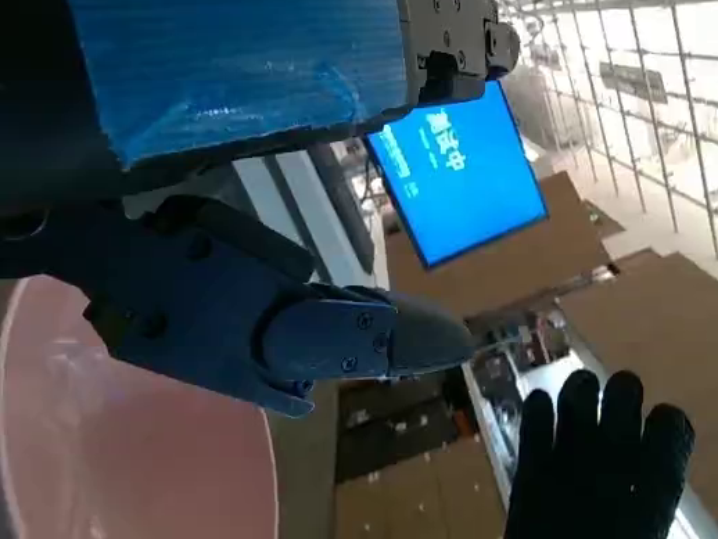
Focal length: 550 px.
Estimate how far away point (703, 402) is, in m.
2.474
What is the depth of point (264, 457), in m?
0.315
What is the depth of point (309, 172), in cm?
102.7
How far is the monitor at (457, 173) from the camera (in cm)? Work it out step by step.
Physical size ≈ 33.1 cm
Edges: (394, 200), (522, 146)
Size in the image = √((522 - 394)² + (200 - 146)²) = 139 px
Distance from the camera = focal length · physical size / size in the image = 550 · 33.1 / 139 = 131.0 cm
